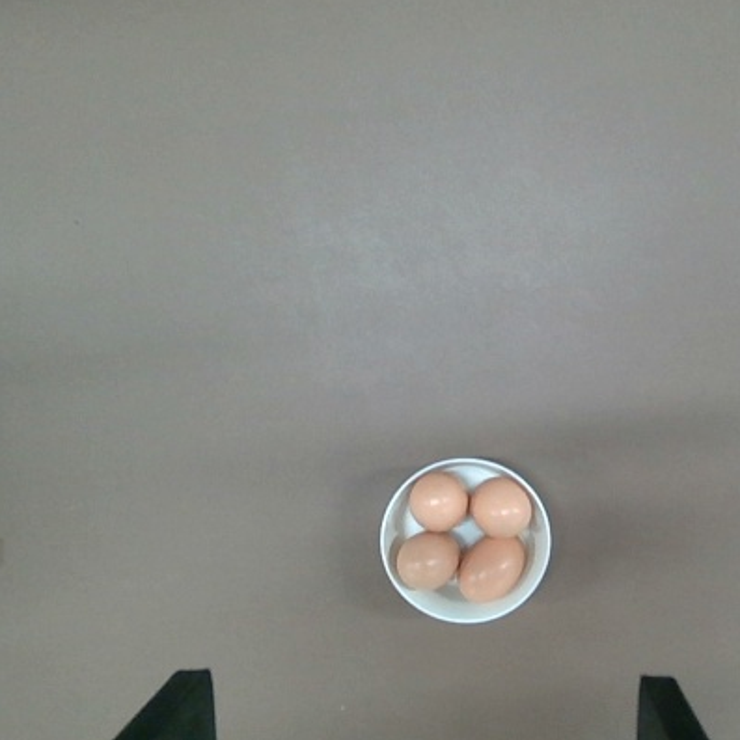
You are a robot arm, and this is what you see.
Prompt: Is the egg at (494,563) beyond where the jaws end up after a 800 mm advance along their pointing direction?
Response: no

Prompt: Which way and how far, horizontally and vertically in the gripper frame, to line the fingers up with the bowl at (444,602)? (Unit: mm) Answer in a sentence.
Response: You'd move 12 mm to the left and 109 mm down.

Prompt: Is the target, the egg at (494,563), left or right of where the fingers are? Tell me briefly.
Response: Going by the photo, right.

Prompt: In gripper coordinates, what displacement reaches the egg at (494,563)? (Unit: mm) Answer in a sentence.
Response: The TCP reaches the egg at (494,563) after a tool-frame translation of 24 mm to the right, 75 mm down and 336 mm forward.

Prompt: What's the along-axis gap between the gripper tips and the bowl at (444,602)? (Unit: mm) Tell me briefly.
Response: Something like 352 mm.

